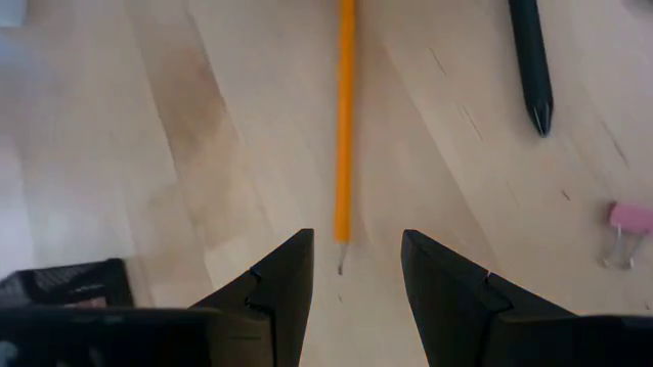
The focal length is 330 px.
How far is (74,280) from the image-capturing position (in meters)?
0.19

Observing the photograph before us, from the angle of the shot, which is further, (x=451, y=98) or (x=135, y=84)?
(x=135, y=84)

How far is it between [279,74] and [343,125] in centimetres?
5.2

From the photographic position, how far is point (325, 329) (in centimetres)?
16.1

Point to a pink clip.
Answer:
[628, 226]

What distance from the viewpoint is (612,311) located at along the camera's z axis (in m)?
0.12

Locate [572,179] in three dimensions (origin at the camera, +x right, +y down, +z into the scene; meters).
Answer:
(0.099, -0.002, 0.130)

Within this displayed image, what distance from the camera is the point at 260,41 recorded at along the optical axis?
19.4cm

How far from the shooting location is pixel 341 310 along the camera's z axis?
0.16 metres

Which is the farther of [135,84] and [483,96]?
[135,84]

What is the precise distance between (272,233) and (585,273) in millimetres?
139

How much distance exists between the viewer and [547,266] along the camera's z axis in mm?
130

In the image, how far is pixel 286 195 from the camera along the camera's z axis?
0.581ft

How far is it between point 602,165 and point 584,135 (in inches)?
0.52

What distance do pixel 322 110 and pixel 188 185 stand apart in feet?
0.31

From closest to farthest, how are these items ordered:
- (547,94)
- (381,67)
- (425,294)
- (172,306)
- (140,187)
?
(425,294)
(547,94)
(381,67)
(172,306)
(140,187)

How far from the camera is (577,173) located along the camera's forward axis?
130mm

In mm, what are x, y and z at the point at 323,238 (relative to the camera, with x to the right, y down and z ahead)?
(-1, 28, 166)
